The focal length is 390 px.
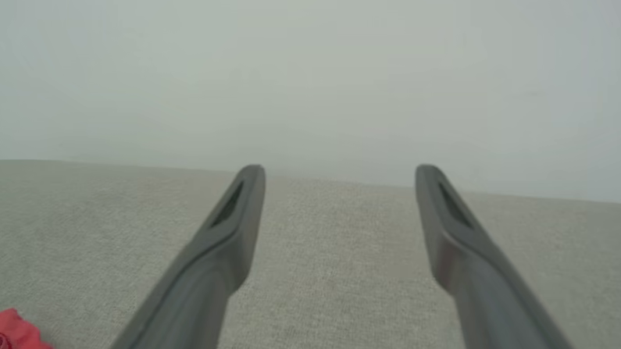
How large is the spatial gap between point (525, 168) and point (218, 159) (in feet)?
1.79

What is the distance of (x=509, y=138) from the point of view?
57.1 centimetres

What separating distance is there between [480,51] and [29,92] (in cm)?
89.1

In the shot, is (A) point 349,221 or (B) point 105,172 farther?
(B) point 105,172

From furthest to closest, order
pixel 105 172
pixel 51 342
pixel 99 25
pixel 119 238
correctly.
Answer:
1. pixel 99 25
2. pixel 105 172
3. pixel 119 238
4. pixel 51 342

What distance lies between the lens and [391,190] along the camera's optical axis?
1.523ft

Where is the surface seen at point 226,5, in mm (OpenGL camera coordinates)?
(-134, 272, -607)

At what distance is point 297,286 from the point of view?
30.8 centimetres

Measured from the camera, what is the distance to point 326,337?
26.5 centimetres

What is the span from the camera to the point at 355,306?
286 millimetres

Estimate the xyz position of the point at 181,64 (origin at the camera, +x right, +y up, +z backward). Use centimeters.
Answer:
(-22.8, 19.6, -68.3)

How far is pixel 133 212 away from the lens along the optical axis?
43.2cm

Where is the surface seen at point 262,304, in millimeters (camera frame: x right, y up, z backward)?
(-35, -97, -295)

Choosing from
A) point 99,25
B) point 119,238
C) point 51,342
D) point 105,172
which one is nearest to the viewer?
point 51,342

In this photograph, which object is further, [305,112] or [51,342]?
[305,112]

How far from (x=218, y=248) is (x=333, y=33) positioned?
21.56 inches

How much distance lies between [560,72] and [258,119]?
1.574ft

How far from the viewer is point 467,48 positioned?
0.53 metres

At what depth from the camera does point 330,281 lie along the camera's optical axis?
1.021 ft

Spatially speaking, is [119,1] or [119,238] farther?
[119,1]

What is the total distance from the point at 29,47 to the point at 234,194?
0.90m

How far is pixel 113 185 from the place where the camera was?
1.662 ft

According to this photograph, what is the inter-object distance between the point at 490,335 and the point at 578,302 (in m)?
0.28
